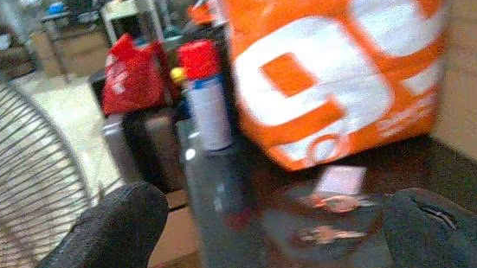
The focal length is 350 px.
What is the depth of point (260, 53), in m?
0.465
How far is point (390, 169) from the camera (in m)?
0.507
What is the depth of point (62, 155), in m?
0.399
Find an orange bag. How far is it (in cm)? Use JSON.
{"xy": [338, 47], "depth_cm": 45.0}
